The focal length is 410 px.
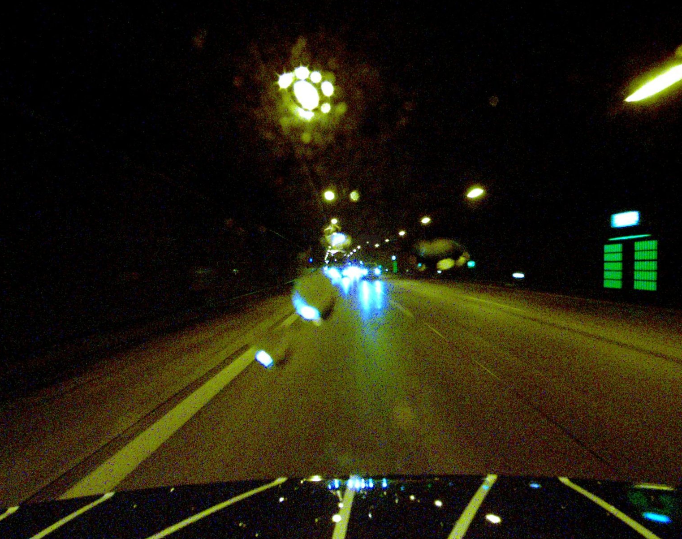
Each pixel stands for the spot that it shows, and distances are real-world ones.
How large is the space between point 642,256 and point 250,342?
14.1 m

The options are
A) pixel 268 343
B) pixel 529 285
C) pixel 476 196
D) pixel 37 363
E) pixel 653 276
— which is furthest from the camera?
pixel 529 285

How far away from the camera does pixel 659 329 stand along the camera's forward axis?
346 inches

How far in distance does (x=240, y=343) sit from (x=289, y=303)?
9616 millimetres

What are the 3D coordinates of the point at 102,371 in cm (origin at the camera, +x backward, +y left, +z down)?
(-719, 412, 176)

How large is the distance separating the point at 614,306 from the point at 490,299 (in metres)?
4.62

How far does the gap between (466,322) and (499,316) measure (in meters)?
1.64

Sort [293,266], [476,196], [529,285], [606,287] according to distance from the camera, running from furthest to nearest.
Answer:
[293,266]
[529,285]
[476,196]
[606,287]

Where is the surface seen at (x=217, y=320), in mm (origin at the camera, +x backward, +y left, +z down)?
(-13851, 4137, 1698)

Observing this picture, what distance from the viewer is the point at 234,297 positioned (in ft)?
64.4

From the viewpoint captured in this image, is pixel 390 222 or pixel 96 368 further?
pixel 390 222

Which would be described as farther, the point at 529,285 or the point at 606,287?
the point at 529,285

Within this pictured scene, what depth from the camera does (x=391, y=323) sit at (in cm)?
1149

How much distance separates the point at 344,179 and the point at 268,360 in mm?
10139

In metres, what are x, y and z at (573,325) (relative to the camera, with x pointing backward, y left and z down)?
(-9.83, -5.72, 1.38)

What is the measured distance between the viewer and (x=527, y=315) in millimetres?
11862

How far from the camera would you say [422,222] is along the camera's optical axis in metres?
32.6

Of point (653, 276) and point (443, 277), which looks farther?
point (443, 277)

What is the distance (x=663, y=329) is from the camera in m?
8.69

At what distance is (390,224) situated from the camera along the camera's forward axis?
33.8 meters

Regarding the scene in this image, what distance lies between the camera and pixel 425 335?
931 centimetres

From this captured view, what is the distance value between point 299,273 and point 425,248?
54.8 ft

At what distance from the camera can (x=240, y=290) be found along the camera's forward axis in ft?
68.0
